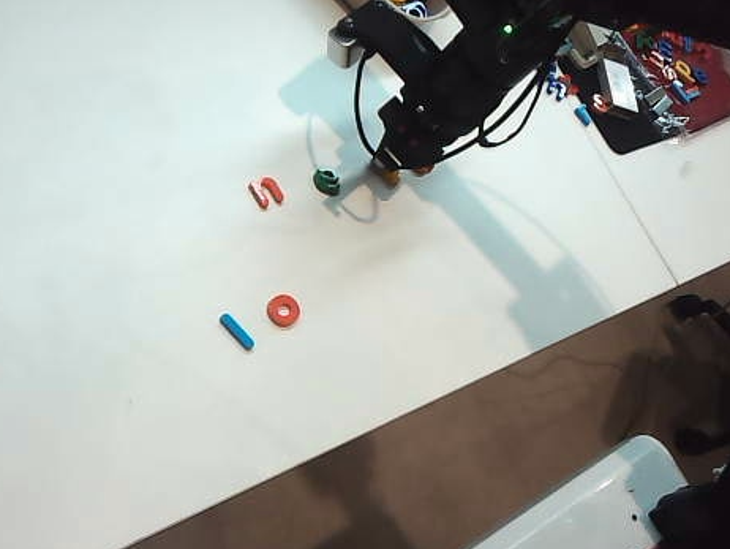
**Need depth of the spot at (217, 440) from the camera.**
486 mm

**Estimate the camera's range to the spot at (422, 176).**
678 mm

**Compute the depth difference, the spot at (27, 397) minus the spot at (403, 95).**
-120 mm

